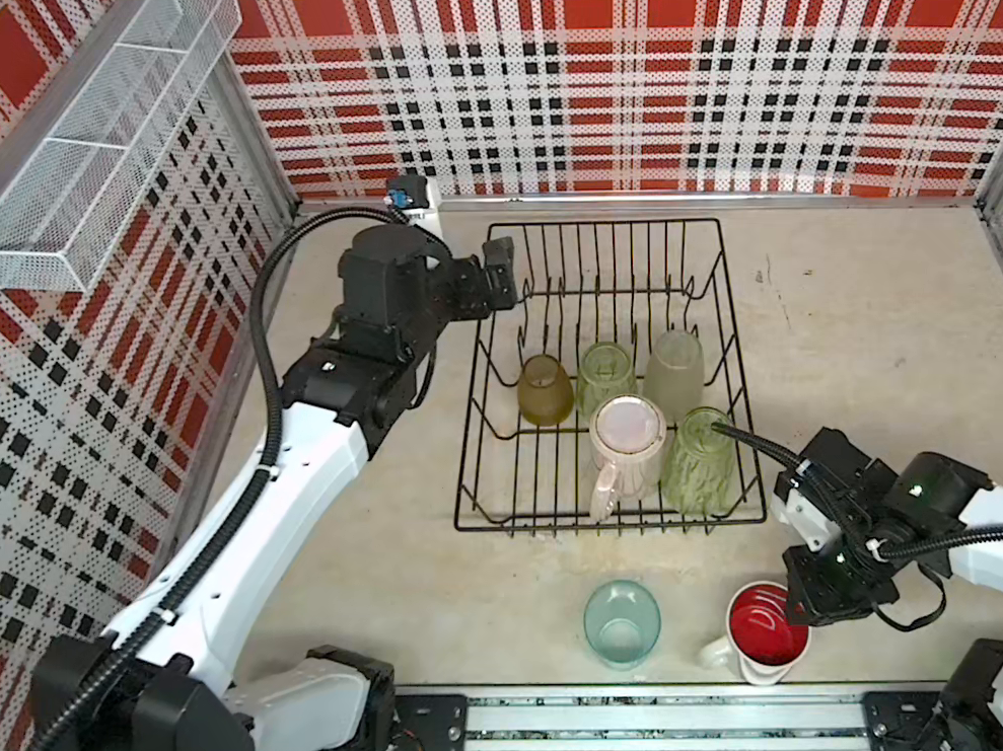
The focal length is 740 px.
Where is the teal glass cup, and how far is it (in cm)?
(622, 619), 81.6 cm
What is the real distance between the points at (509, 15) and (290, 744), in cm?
85.3
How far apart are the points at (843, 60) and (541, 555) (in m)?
0.801
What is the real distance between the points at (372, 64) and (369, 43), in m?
0.039
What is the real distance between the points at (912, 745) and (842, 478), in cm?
32.5
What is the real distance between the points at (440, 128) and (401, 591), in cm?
68.4
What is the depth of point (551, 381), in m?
0.901
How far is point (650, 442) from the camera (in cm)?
80.3
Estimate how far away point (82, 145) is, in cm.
74.2
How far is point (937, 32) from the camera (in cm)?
104.6
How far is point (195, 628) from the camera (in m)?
0.412
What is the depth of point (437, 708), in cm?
76.1
